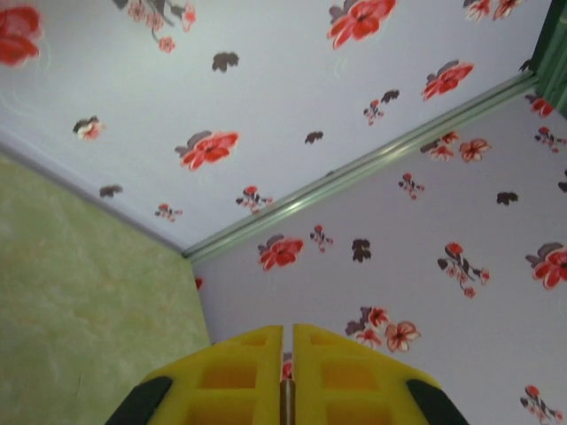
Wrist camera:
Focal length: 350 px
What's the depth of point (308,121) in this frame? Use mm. 695 mm
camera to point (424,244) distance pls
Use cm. 75.9 cm
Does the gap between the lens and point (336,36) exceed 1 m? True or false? false
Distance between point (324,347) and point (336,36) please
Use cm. 58.4 cm
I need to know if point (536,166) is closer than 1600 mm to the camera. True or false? true
